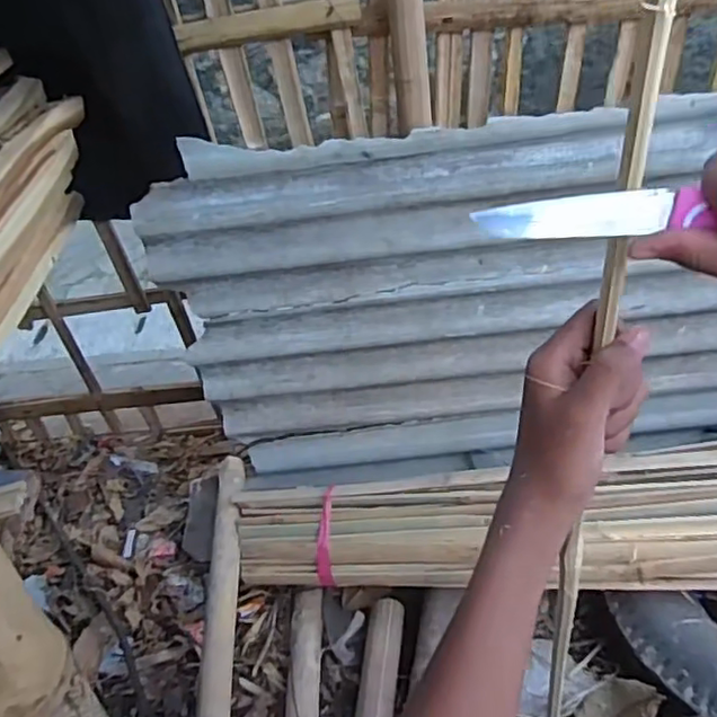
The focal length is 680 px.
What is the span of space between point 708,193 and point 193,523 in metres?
1.08

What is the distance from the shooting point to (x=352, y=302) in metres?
1.05

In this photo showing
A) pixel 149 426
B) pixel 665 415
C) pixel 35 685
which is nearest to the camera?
pixel 35 685

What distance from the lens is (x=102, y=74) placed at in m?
0.93

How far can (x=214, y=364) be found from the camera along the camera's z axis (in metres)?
1.08

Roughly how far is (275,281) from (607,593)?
0.66 m

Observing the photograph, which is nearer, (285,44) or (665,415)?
(285,44)

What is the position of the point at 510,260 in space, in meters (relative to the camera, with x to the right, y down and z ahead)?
(0.224, -0.147, 1.018)

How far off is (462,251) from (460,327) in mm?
121

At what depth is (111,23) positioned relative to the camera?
0.86 metres

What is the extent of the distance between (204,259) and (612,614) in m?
0.77

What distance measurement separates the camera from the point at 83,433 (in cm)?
146.3

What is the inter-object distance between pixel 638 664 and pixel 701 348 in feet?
1.60

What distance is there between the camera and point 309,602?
108.7cm

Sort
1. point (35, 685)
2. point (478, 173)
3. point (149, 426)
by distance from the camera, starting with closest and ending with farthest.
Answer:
point (35, 685) < point (478, 173) < point (149, 426)

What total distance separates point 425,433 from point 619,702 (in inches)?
18.69

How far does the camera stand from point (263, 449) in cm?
118.0

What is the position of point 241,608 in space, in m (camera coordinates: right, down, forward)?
(-0.195, 0.410, 1.114)

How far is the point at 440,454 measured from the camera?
116.0cm

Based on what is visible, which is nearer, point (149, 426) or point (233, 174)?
point (233, 174)

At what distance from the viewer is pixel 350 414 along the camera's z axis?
114.3cm

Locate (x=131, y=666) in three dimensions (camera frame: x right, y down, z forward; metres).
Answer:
(-0.355, 0.478, 1.048)
